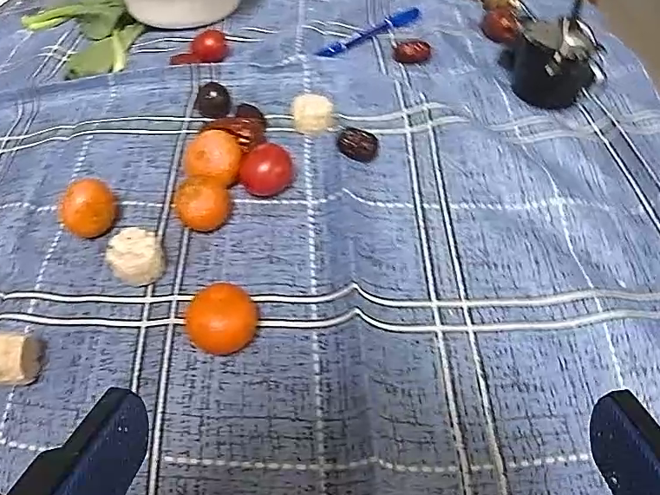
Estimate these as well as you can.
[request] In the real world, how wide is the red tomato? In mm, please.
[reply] 33 mm
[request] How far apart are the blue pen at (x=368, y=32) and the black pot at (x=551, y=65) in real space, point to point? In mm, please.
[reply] 176 mm
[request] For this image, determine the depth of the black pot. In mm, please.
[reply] 342 mm
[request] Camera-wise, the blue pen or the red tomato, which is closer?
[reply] The red tomato
